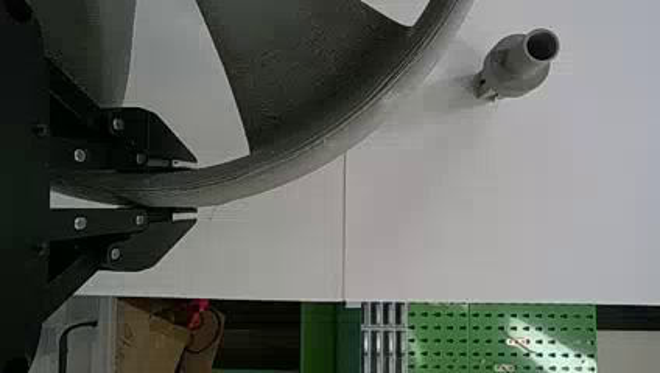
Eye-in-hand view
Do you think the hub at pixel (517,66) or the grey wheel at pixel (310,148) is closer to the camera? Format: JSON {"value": "grey wheel"}
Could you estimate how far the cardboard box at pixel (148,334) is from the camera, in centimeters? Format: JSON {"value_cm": 74.3}
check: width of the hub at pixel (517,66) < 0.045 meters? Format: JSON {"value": false}
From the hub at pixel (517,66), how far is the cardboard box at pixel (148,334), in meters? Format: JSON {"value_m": 0.853}
